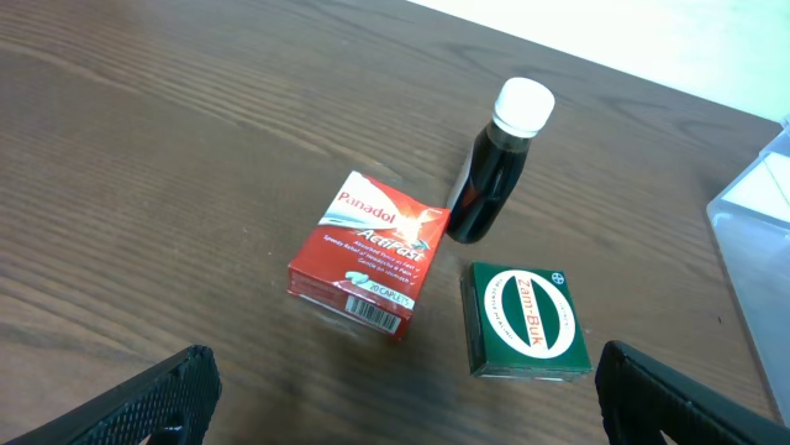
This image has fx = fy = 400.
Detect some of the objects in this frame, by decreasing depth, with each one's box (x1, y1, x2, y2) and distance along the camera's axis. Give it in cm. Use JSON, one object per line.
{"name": "clear plastic container", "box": [707, 119, 790, 425], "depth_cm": 36.5}
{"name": "red Panadol box", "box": [289, 172, 449, 339], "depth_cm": 22.6}
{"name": "green Zam-Buk box", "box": [462, 263, 592, 379], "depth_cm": 22.6}
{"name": "black bottle white cap", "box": [493, 78, 555, 138], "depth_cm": 21.9}

